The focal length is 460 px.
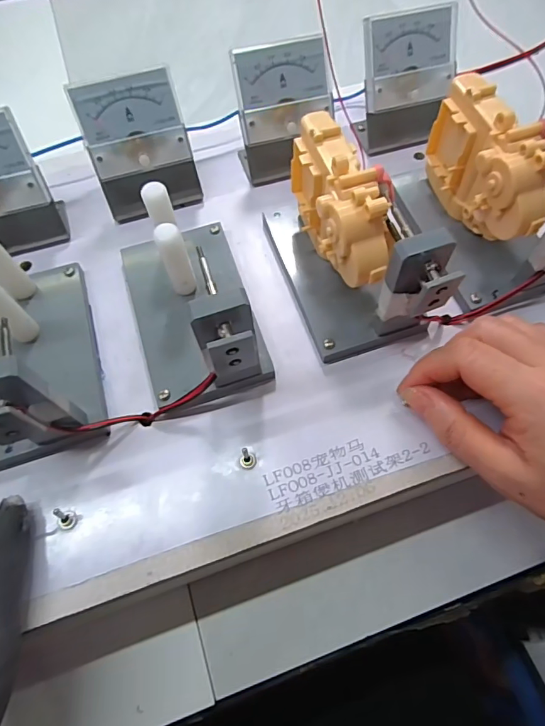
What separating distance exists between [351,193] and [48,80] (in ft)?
1.52

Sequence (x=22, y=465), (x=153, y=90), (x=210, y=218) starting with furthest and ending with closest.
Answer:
(x=210, y=218), (x=153, y=90), (x=22, y=465)

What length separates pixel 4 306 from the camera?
9.82 inches

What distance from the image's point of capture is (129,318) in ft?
0.95

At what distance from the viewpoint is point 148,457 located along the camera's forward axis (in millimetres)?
255

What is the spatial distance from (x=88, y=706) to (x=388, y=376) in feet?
0.84

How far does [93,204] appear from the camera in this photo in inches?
13.32

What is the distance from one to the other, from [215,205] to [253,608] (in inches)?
10.66

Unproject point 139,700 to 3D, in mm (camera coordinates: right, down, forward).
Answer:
(-75, 192, 264)

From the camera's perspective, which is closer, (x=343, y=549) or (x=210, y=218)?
(x=343, y=549)

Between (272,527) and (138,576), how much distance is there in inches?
2.73

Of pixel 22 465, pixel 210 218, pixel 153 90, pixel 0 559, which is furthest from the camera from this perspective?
pixel 210 218

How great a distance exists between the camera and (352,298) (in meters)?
0.28

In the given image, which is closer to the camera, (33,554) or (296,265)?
(33,554)

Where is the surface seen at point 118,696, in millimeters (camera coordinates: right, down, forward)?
(-88, 190, 266)

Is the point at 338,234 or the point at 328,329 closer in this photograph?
the point at 338,234

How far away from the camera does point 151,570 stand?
0.751ft

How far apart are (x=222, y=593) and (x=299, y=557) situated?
53mm

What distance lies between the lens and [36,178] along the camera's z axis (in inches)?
11.38

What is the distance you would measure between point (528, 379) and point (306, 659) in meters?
0.20

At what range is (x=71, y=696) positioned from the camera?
0.27 meters

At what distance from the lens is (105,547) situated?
0.24 m

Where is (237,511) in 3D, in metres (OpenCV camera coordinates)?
(-0.018, 0.077, 0.240)
